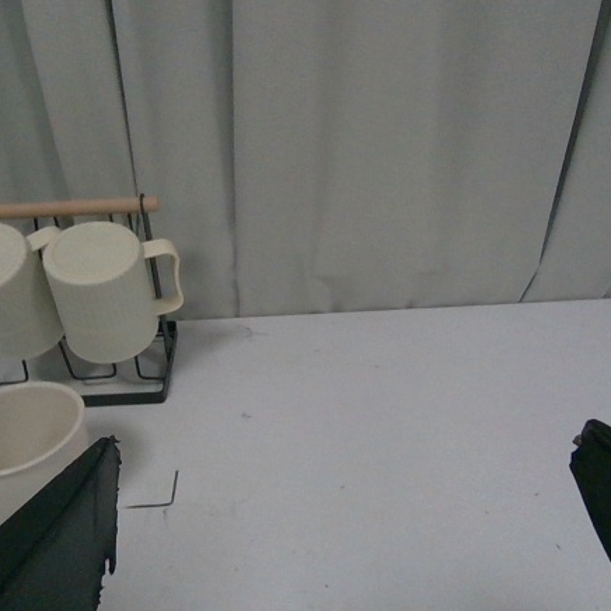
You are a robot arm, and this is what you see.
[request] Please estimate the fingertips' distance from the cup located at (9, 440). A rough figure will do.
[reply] I estimate 0.39 meters.
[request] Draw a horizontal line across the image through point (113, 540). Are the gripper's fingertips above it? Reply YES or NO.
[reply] YES.
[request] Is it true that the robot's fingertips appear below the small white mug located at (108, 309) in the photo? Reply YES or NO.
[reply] YES.
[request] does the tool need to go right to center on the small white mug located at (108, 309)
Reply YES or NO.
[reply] NO
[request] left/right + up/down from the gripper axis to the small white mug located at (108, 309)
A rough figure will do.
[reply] You'd move 0.14 meters left and 0.15 meters down.
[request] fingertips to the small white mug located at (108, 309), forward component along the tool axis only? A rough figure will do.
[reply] The small white mug located at (108, 309): 0.31 meters.
